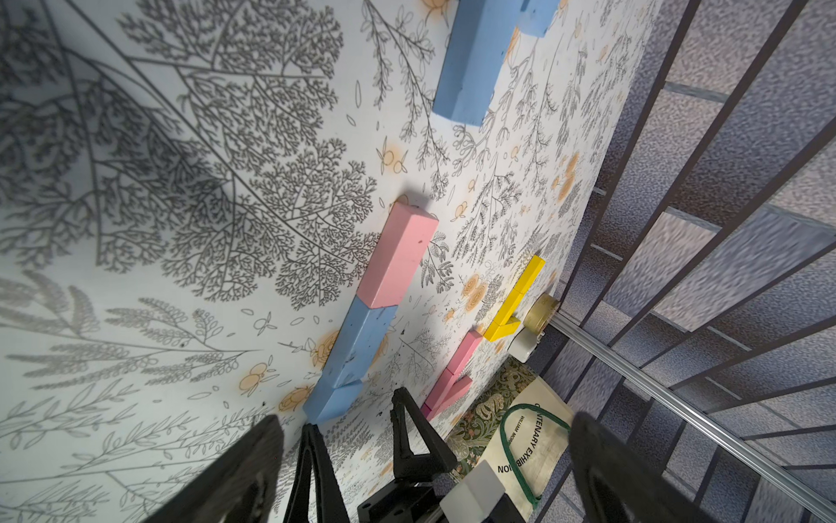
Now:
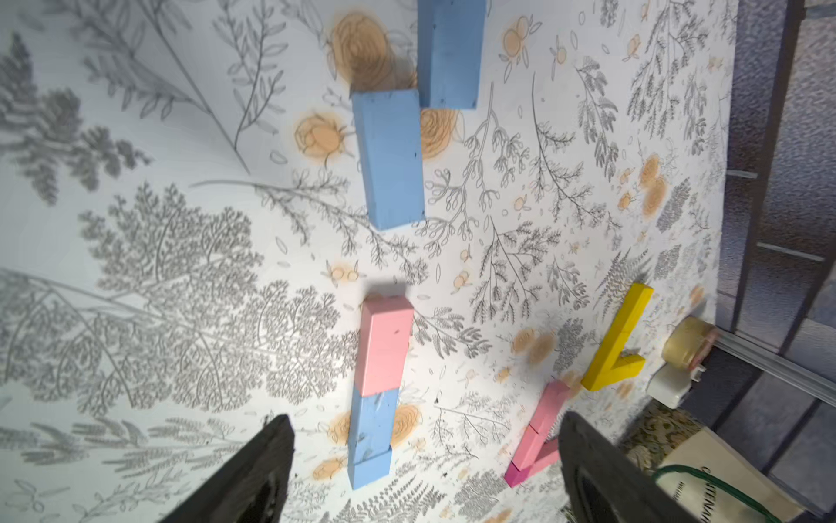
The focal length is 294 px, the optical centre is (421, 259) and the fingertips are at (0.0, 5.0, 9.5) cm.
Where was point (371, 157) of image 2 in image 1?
[479, 31]
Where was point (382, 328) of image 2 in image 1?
[412, 233]
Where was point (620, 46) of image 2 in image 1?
[599, 48]
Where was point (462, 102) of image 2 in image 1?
[540, 24]
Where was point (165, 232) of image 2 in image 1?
out of view
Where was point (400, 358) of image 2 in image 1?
[411, 272]
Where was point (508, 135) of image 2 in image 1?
[532, 82]
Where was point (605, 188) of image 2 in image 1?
[552, 166]
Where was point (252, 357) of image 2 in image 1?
[278, 232]
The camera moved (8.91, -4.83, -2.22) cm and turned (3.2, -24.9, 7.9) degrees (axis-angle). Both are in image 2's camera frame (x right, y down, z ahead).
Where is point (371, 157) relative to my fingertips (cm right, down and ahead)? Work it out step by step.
Match in image 1: (479, 31)
Lens distortion: small
Corrected for the turn = (479, 31) rotated by (-3.2, 24.9, -7.9) degrees = (589, 4)
Parallax in x = 589 - 371 = 218 px
Pixels from centre = 589 - 421 = 168 px
Depth = (focal length * move right - pixels from centre * move ahead) / parallax = (294 * 8.91 - 168 * (-2.22)) / 218 = (2619.54 - (-372.96)) / 218 = 2992.5 / 218 = 13.7 cm
Right of the camera ≈ -2.4 cm
Down from the camera ≈ -4.5 cm
From the fingertips = (right, down, depth) - fingertips = (-2.4, -4.5, 13.7) - (0.0, 5.0, 9.5) = (-2.4, -9.5, 4.2) cm
Between the fingers? no
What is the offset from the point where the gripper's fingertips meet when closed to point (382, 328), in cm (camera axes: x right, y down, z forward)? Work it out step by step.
Match in image 1: (412, 233)
Lens distortion: small
Corrected for the turn = (412, 233) rotated by (-3.2, 24.9, -7.9) degrees = (543, 240)
Parallax in x = 543 - 382 = 161 px
Pixels from centre = 543 - 421 = 122 px
Depth = (focal length * move right - pixels from centre * move ahead) / parallax = (294 * 8.91 - 122 * (-2.22)) / 161 = (2619.54 - (-270.84)) / 161 = 2890.38 / 161 = 18.0 cm
Right of the camera ≈ -2.4 cm
Down from the camera ≈ 4.0 cm
From the fingertips = (right, down, depth) - fingertips = (-2.4, 4.0, 18.0) - (0.0, 5.0, 9.5) = (-2.4, -1.0, 8.5) cm
Between the fingers? no
